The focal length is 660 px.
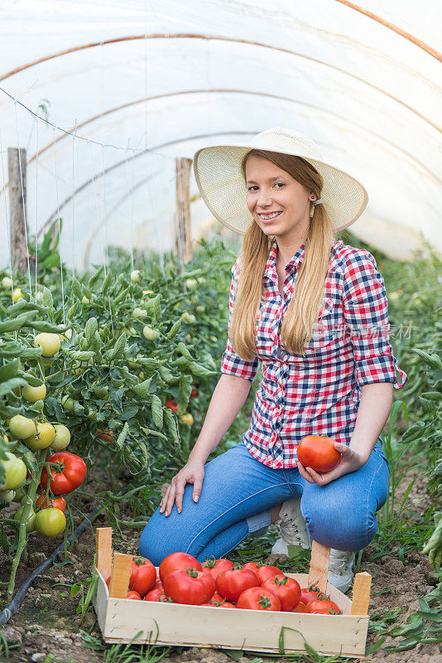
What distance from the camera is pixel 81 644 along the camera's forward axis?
1.59 metres

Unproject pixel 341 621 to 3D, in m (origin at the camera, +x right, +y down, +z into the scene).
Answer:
(0.29, 0.69, 1.59)

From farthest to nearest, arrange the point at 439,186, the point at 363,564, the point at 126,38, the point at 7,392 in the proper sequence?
the point at 439,186 → the point at 126,38 → the point at 363,564 → the point at 7,392

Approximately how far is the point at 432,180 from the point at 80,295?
3236 millimetres

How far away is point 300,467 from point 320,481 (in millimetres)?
71

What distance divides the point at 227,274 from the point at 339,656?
8.92 ft

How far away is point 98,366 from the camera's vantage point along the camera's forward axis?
6.60ft

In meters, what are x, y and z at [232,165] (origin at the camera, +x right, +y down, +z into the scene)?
(0.04, -0.59, 2.37)

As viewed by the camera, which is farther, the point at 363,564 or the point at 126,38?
the point at 126,38

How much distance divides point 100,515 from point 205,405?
88cm

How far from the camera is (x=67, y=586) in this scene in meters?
1.88

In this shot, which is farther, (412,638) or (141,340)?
(141,340)

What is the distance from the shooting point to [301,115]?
495cm

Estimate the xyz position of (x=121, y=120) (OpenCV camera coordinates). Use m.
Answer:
(-0.66, -1.40, 4.43)

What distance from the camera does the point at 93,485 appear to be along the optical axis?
287 cm

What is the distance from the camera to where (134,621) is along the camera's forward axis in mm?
1547

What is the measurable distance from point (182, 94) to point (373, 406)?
3272mm

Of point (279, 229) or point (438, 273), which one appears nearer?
point (279, 229)

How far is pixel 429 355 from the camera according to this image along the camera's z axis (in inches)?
78.2

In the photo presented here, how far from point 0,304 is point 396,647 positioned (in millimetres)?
1299

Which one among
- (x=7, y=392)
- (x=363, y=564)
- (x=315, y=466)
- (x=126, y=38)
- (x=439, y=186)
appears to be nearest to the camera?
(x=7, y=392)

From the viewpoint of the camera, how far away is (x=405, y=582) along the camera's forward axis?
201 centimetres

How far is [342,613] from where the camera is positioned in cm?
173
